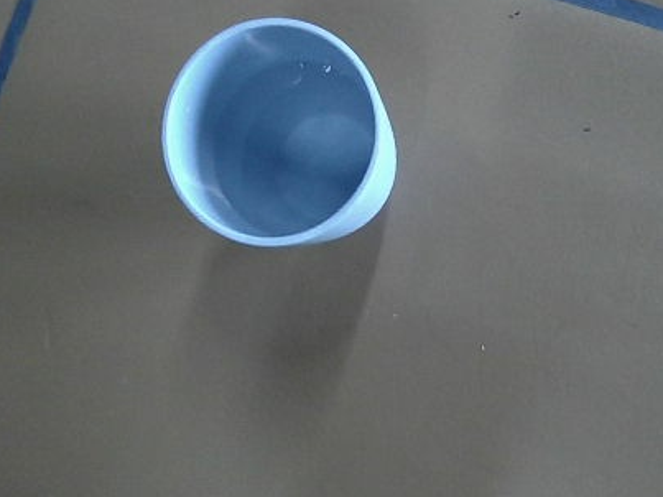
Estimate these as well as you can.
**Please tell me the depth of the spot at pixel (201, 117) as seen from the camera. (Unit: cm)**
29.3 cm

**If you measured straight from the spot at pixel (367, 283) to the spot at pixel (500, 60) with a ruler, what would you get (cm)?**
12.3 cm

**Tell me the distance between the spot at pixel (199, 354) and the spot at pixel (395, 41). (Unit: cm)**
17.7 cm

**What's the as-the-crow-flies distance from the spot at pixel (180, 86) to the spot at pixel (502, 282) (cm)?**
16.7 cm

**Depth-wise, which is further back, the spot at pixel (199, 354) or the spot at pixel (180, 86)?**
the spot at pixel (199, 354)

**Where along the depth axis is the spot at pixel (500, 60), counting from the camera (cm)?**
34.9 cm

